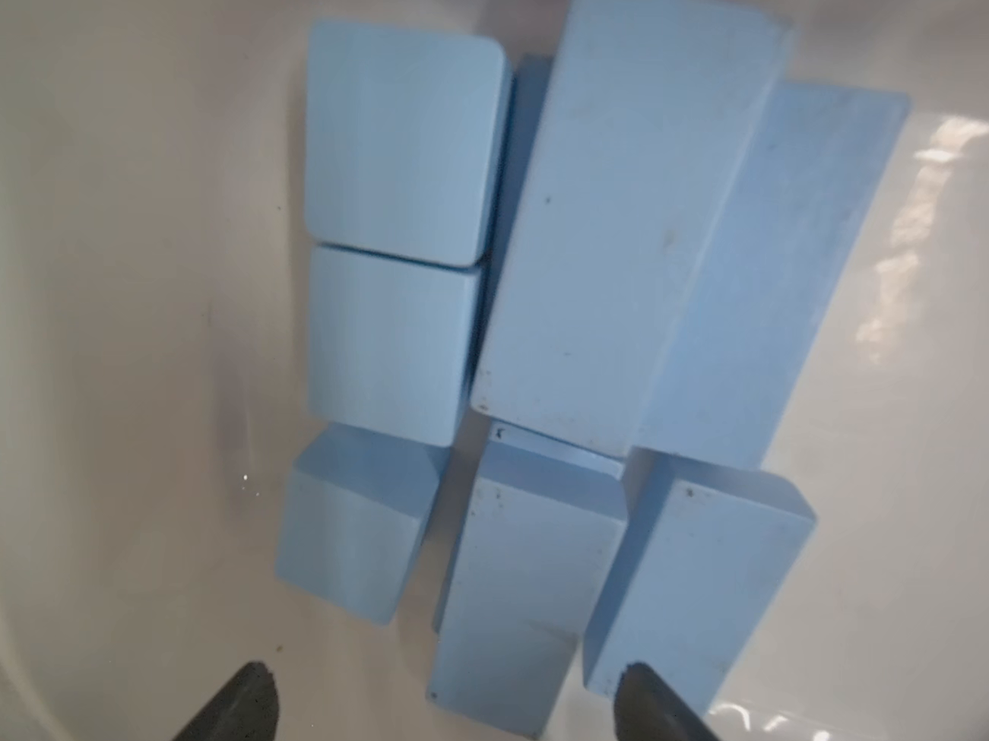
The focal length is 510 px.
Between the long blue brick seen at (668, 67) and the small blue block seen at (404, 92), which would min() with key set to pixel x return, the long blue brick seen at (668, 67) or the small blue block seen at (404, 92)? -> the small blue block
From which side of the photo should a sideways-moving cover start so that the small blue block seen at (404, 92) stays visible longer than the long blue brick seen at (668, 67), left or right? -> right
